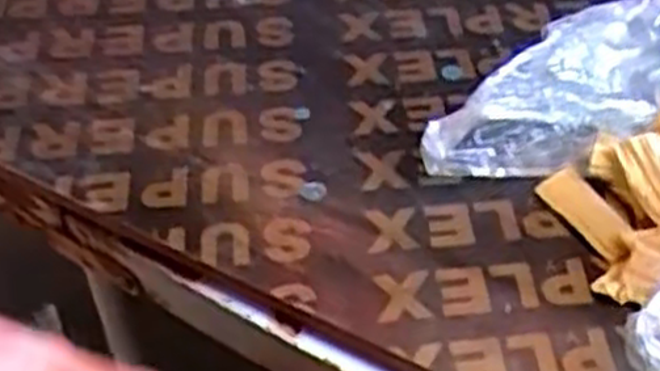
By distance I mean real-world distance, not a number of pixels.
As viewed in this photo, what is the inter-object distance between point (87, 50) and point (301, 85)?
0.137 meters

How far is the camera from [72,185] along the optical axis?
545 mm

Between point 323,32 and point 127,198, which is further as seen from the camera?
point 323,32

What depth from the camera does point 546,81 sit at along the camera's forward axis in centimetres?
54.5

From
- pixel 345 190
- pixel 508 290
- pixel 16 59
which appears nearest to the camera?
pixel 508 290

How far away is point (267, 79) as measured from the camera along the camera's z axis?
1.994 ft

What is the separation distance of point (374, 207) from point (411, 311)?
74 mm

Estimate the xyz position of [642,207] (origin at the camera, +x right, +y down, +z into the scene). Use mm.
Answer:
(165, 11, 509)

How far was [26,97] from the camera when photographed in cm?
60.9

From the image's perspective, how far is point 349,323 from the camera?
466 mm

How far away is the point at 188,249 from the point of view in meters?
0.507

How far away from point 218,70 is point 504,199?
201mm

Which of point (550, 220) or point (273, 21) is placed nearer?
point (550, 220)

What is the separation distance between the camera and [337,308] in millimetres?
474

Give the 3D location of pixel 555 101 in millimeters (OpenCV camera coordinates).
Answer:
(126, -47, 545)

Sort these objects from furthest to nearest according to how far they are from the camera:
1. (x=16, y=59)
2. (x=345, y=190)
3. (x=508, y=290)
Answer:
(x=16, y=59), (x=345, y=190), (x=508, y=290)

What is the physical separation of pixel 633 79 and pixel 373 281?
0.204m

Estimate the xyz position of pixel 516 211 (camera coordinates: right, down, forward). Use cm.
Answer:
(9.9, 1.4, 51.6)

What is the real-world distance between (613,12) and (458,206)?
154 mm

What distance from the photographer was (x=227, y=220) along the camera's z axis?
517 mm

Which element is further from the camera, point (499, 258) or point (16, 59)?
point (16, 59)

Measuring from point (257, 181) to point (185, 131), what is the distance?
0.061m

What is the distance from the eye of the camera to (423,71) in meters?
0.613
